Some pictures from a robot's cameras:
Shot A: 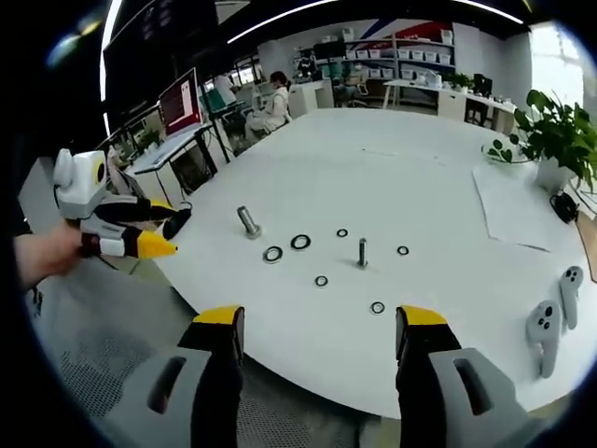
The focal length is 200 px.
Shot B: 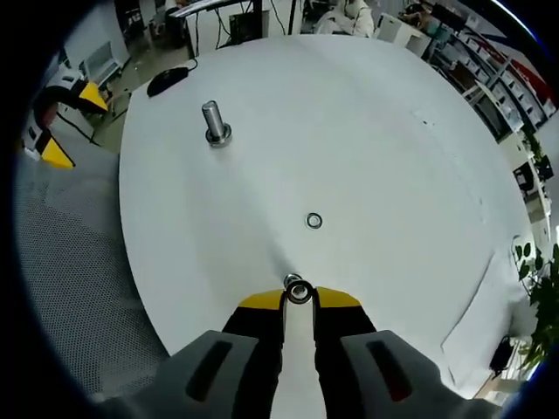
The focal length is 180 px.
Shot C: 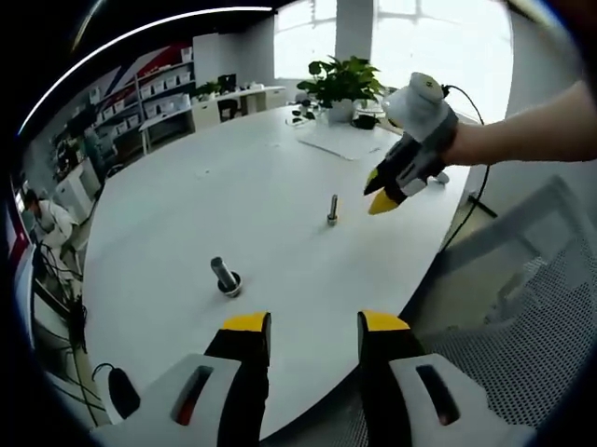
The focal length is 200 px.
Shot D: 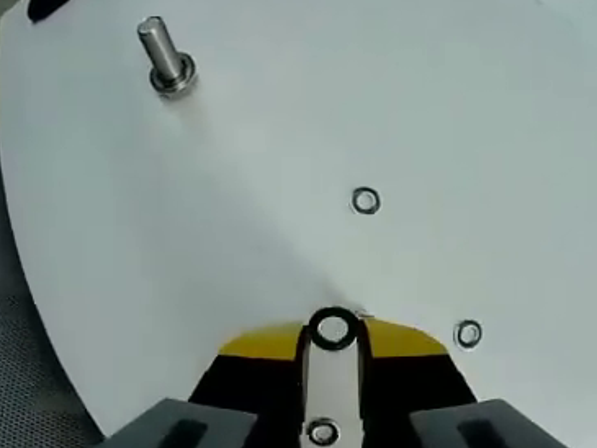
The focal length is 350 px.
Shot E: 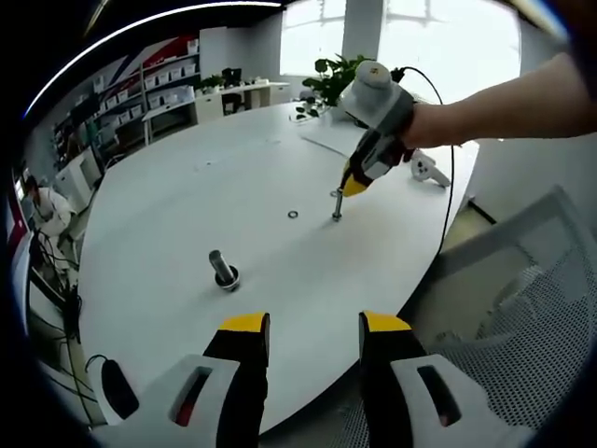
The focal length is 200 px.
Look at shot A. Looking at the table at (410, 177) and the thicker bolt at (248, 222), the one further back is the table.
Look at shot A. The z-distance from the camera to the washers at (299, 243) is 34.8 cm.
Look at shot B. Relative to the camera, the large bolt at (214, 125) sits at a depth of 19.9 cm.
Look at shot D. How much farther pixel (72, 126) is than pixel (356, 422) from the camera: 6.0 cm.
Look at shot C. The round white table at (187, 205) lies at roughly 41.3 cm from the camera.
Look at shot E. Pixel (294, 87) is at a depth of 333.5 cm.
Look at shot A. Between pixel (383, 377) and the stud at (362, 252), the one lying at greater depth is the stud at (362, 252).
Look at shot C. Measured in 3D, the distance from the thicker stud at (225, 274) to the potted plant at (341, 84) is 89.4 cm.
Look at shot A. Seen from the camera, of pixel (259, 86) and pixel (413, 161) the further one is pixel (259, 86).
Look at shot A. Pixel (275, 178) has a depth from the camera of 53.5 cm.
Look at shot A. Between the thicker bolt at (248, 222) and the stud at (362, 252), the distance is 21.3 cm.
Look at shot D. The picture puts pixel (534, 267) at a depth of 20.2 cm.
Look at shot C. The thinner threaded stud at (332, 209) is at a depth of 34.9 cm.
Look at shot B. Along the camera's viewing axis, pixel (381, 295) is 18.5 cm out.
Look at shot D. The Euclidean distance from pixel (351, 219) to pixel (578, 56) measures 31.2 cm.
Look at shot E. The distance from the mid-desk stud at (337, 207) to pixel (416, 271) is 18.0 cm.
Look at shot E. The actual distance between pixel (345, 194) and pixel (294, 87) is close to 415.9 cm.
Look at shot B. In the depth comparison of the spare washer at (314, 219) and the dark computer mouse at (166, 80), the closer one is the spare washer.
